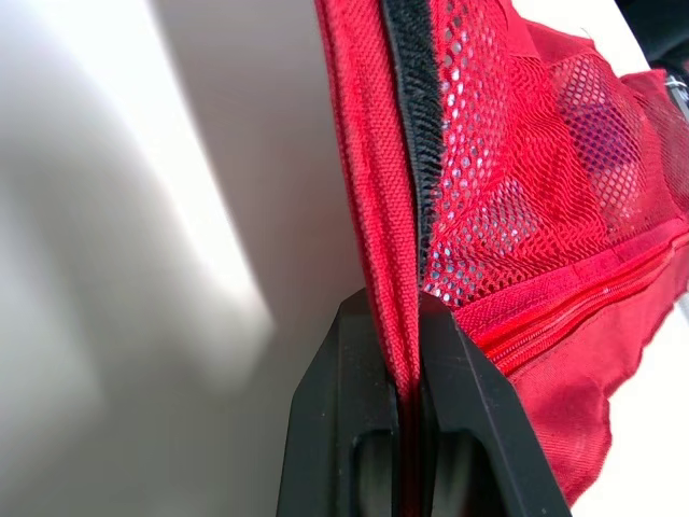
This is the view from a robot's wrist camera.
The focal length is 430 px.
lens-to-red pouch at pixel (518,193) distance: 13cm
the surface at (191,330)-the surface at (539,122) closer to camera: the surface at (191,330)
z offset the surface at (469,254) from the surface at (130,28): 2cm
